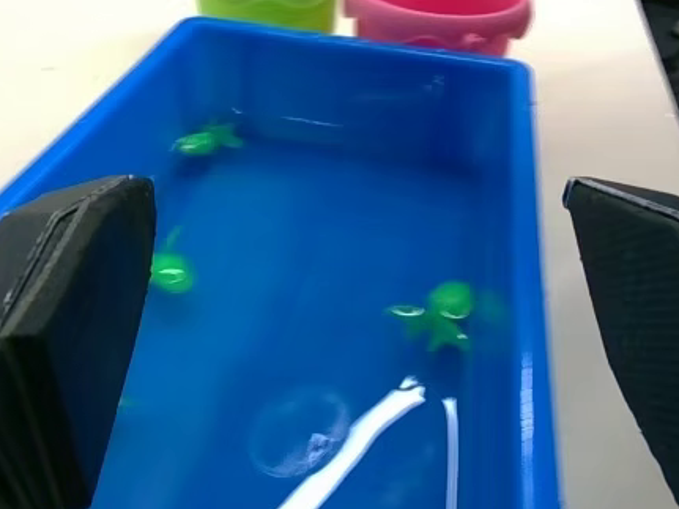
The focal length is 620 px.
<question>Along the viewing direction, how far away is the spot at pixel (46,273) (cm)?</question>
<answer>6.1 centimetres</answer>
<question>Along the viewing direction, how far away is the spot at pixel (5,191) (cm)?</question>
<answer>20.9 centimetres</answer>
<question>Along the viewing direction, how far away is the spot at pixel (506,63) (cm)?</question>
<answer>31.3 centimetres</answer>
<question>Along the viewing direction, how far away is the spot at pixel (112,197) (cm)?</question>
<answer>7.7 centimetres</answer>
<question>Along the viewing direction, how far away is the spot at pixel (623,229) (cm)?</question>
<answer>8.5 centimetres</answer>
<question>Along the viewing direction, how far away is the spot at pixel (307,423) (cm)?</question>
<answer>22.2 centimetres</answer>
